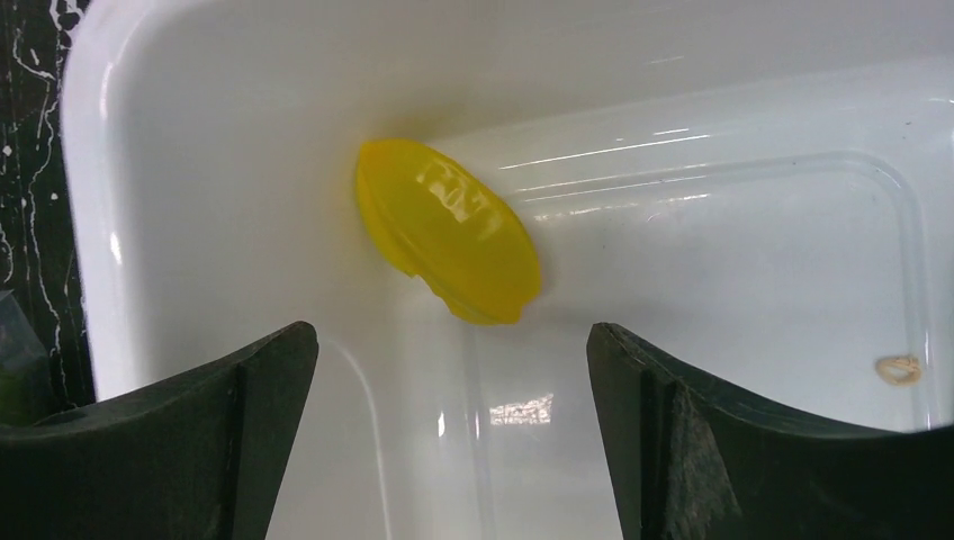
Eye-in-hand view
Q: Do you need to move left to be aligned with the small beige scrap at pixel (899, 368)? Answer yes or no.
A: no
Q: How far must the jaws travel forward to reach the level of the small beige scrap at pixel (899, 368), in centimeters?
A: That'd be 1.3 cm.
